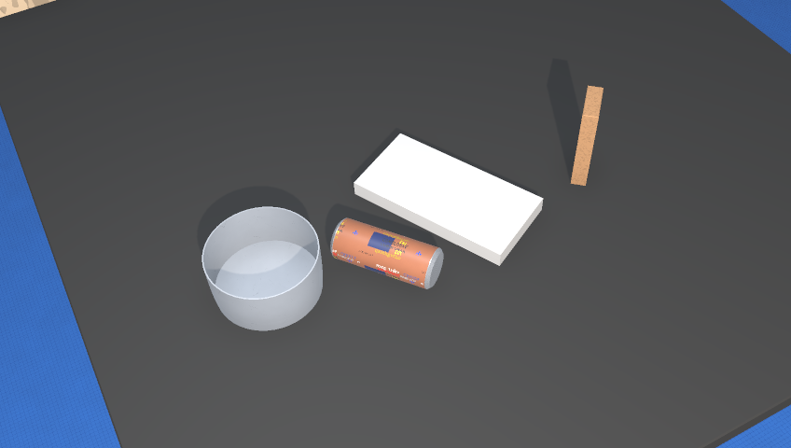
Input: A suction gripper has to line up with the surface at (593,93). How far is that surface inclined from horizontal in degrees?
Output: 0
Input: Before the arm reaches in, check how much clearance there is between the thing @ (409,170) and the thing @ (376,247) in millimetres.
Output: 39
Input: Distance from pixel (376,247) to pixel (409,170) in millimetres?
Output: 158
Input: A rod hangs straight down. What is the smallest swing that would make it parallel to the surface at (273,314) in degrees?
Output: 2
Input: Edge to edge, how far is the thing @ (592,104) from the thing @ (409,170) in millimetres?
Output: 63
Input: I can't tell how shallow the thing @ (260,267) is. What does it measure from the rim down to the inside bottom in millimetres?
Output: 63
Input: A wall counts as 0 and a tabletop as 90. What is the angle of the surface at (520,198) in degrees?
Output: 90
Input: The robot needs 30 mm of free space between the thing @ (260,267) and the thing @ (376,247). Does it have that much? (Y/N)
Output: N
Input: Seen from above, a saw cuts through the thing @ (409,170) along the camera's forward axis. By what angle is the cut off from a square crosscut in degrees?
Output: 34
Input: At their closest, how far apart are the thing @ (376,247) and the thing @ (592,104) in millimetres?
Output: 223
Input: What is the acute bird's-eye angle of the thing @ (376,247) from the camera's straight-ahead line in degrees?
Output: 64
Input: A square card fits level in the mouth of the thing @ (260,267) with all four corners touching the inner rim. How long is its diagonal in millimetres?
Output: 136
